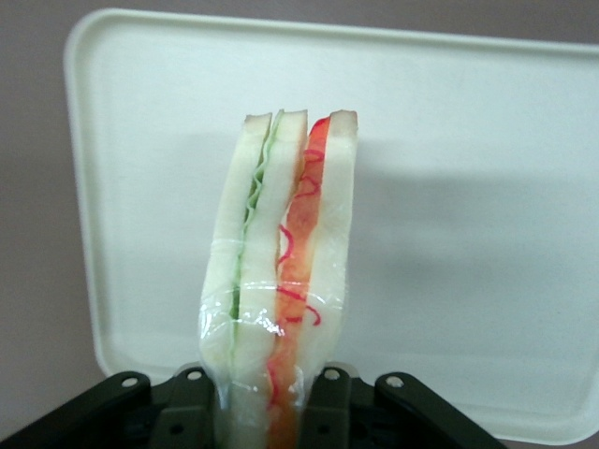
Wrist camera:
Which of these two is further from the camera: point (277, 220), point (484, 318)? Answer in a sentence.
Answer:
Comparing point (277, 220) with point (484, 318), the object at greater depth is point (484, 318).
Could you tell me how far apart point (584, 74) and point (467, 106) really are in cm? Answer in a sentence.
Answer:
A straight line from point (584, 74) to point (467, 106) would be 6 centimeters long.
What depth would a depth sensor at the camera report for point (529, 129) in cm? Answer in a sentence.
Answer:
From the lens, point (529, 129) is about 21 centimeters away.
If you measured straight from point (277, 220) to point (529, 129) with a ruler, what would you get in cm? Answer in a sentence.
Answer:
Measured point to point, point (277, 220) and point (529, 129) are 18 centimeters apart.
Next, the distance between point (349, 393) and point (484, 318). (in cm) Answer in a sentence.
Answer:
The direct distance between point (349, 393) and point (484, 318) works out to 19 centimeters.
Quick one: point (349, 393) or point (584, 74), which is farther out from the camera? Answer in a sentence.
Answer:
Of point (584, 74) and point (349, 393), the more remote from the camera is point (584, 74).
